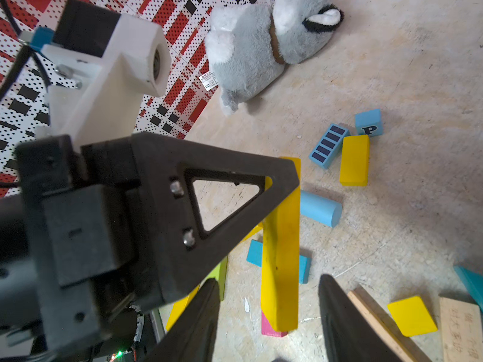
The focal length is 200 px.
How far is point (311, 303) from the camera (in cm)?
24.0
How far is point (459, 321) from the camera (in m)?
0.163
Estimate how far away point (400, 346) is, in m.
0.176
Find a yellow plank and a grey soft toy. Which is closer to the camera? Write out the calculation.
Yellow plank: at (356, 144), depth ≈ 26.1 cm
Grey soft toy: at (251, 44), depth ≈ 34.2 cm
Compare the depths: 26.1 < 34.2
Closer to the camera: yellow plank
